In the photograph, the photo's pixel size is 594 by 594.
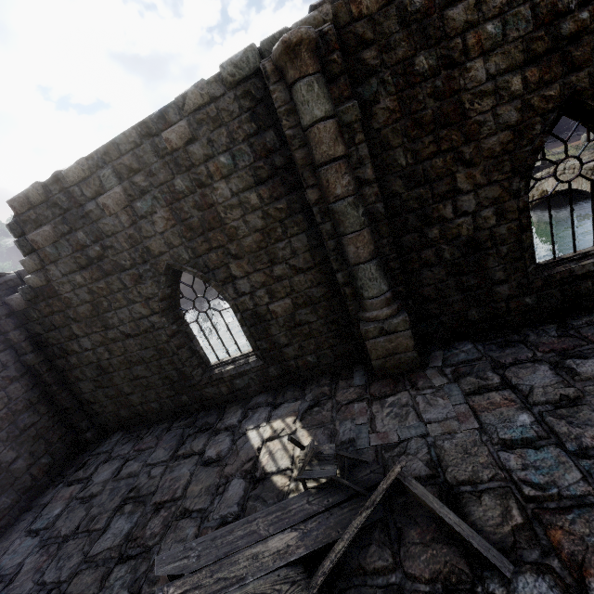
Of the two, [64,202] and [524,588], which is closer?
[524,588]

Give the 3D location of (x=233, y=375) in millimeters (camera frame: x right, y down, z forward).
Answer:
(-1729, 2133, 8078)

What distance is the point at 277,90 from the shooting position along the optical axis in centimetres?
512

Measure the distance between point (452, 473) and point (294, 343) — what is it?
13.7 feet

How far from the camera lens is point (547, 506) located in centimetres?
359

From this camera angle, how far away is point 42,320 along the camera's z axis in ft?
26.8

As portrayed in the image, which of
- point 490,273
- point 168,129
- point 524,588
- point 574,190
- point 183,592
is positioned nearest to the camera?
point 524,588

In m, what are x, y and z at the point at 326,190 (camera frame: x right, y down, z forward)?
(0.55, -1.99, 5.57)

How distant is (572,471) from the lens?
3801 mm

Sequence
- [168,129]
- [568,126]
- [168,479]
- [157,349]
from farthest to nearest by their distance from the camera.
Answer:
[568,126], [157,349], [168,479], [168,129]

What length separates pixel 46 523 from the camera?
679cm

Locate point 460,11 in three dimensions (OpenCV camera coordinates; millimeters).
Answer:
(2629, -4579, 4766)

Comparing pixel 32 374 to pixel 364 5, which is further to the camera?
pixel 32 374

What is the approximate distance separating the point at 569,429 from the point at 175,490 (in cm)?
714

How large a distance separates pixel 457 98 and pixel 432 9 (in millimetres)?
1383

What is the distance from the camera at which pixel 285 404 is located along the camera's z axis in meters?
7.36

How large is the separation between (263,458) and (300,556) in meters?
2.38

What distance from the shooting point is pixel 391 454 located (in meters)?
4.99

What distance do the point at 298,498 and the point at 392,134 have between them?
6410 millimetres

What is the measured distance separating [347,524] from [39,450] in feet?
28.7

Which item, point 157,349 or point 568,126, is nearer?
point 157,349

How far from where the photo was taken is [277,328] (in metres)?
7.37

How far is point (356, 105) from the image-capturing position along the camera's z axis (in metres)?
5.07
